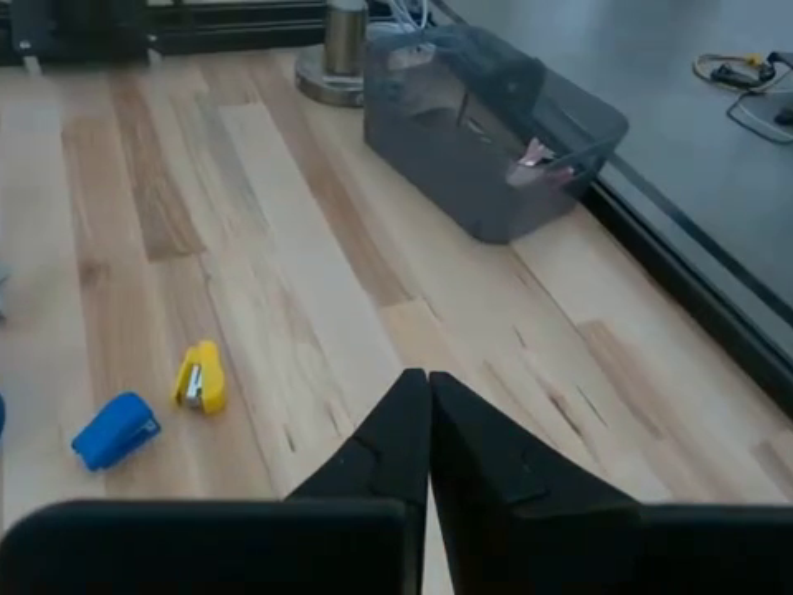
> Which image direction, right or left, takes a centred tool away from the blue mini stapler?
Right.
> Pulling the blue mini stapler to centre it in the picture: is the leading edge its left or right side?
Right.
